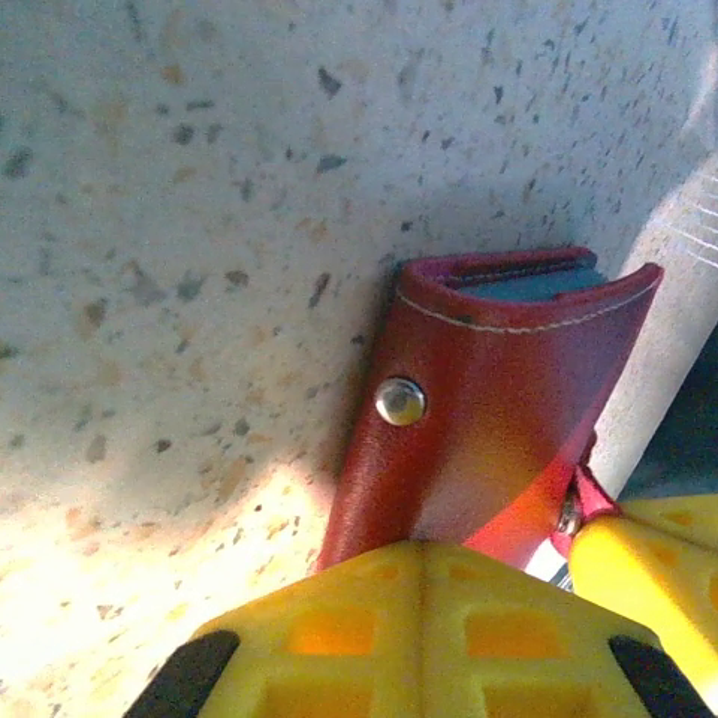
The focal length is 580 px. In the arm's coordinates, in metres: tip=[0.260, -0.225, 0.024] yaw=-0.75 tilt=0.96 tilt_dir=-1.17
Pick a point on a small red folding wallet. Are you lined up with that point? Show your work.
Small red folding wallet: pixel (500, 355)
Going straight down, the gripper lands at: (346, 516)
Error right in the image ≈ 0.017 m
Error up in the image ≈ 0.036 m
Image right, in the arm's axes = (cos(yaw), sin(yaw)) = (cos(-0.75), sin(-0.75)) = (0.732, -0.682)
Image up, in the arm's axes = (-sin(yaw), cos(yaw)) = (0.682, 0.732)
Move = error right × image right + error up × image up = 0.017 × (0.732, -0.682) + 0.036 × (0.682, 0.732) = (0.037, 0.015) m
New position = tip + move = (0.260, -0.225) + (0.037, 0.015) = (0.297, -0.210) m
Distance to move = √(0.037² + 0.015²) = 0.040 m
Lined up (within 0.02 m)? 0.040 ≥ 0.02, so no
